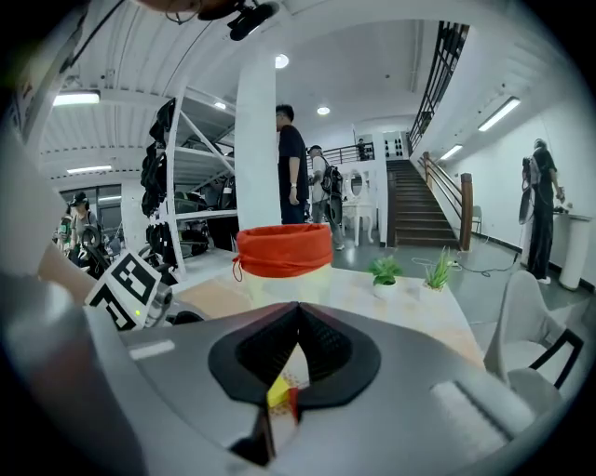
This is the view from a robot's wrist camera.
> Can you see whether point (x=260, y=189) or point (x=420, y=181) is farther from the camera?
Point (x=420, y=181) is deeper.
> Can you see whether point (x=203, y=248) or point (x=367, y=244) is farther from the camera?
Point (x=367, y=244) is deeper.
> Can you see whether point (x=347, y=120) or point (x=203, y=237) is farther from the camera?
Point (x=347, y=120) is deeper.
